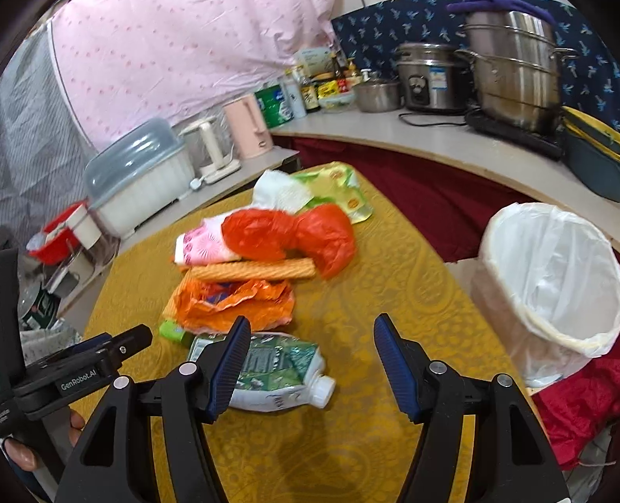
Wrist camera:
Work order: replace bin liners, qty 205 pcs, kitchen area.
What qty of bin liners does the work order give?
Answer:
The work order gives 205 pcs.
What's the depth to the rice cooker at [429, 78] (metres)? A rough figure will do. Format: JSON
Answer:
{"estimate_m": 0.55}
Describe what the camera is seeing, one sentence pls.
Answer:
A gripper is held over a yellow patterned table with bags, wrappers and a plastic bottle on it, with kitchen counters and cookware behind.
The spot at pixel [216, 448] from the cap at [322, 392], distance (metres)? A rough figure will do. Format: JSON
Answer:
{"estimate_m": 0.13}
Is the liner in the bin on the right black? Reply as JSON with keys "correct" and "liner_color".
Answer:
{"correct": false, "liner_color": "white"}
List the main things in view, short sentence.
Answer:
I can see a plastic bottle, orange and red plastic bags, a green packet, a lined bin, steel pots, a pink kettle and a dish box with a lid.
